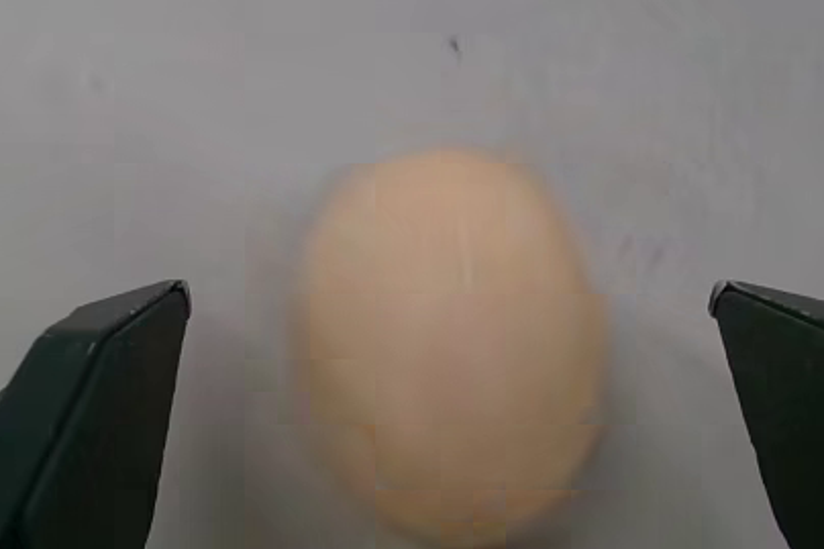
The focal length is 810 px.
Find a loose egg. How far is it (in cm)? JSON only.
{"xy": [453, 347], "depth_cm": 8.9}
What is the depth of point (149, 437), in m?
0.085
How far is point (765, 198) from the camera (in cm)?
13.7
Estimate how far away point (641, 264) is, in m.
0.127
